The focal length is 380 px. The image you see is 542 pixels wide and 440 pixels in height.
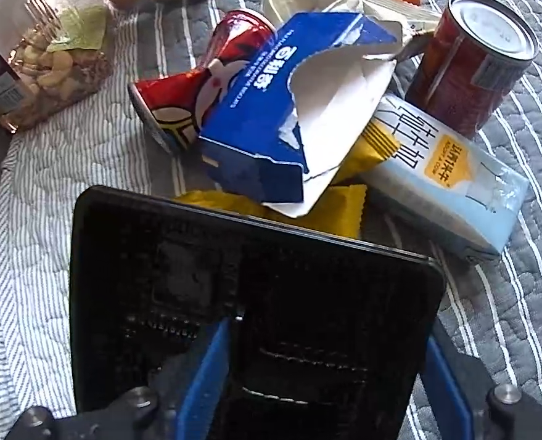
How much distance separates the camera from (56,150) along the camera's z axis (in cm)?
22.7

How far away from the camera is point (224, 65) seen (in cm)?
17.9

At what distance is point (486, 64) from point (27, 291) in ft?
0.913

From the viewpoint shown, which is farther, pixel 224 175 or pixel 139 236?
pixel 224 175

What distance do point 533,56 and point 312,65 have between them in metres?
0.107

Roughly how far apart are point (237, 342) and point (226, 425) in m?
0.041

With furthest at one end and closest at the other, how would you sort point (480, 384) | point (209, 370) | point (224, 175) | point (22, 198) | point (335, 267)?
point (22, 198) > point (224, 175) > point (335, 267) > point (209, 370) > point (480, 384)

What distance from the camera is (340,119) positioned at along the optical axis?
15.1 centimetres

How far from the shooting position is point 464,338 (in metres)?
0.179

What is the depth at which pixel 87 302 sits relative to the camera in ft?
0.381

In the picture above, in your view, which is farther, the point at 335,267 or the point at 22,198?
the point at 22,198

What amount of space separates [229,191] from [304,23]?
94mm

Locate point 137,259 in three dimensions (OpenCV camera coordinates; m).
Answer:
(-0.048, 0.014, 0.130)

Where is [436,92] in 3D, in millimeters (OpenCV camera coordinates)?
(85, -68, 177)

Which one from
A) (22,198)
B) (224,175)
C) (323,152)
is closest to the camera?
(323,152)

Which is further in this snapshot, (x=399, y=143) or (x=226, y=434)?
(x=399, y=143)

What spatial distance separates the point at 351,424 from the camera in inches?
4.95

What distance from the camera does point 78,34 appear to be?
222 millimetres

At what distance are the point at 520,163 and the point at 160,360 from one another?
9.37 inches

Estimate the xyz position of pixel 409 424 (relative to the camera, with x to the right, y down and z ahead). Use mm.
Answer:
(70, 109, 169)

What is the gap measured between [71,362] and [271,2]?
21.2 cm

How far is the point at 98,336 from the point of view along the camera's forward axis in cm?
12.2

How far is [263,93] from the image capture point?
16.7 cm
